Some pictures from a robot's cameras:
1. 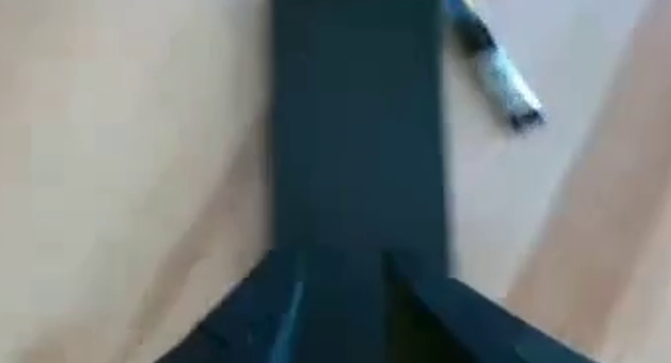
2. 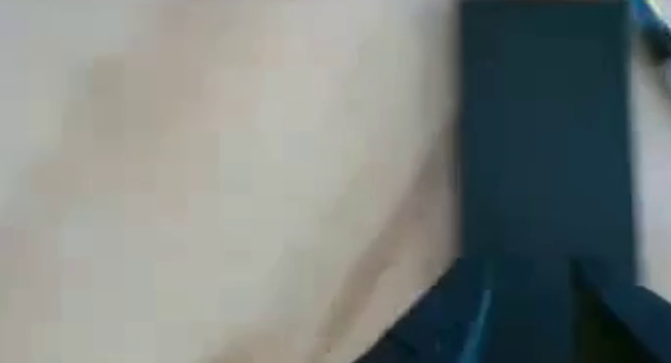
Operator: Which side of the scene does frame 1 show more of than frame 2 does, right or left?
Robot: Right
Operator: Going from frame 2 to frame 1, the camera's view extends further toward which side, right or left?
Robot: Right
